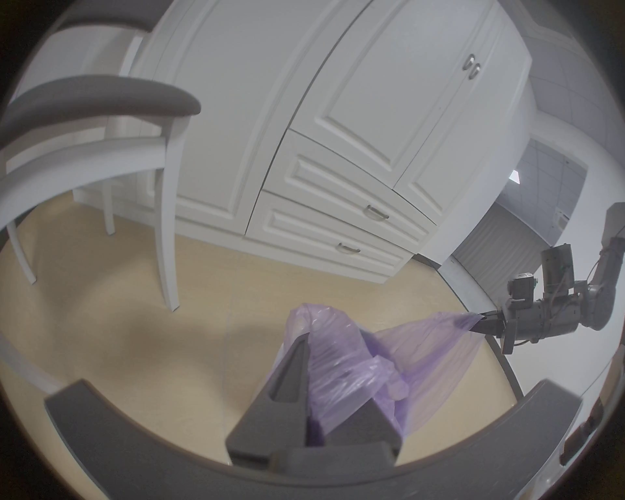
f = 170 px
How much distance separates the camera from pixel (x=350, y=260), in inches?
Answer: About 29.3 inches from the camera.
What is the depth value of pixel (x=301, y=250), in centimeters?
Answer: Estimated at 65.4 centimeters.
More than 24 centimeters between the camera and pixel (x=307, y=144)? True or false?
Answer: True
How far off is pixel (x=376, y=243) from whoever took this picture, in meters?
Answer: Somewhere near 0.704 meters.
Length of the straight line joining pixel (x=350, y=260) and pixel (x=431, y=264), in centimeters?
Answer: Just about 184.6 centimeters.
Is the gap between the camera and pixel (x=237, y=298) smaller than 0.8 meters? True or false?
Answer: True
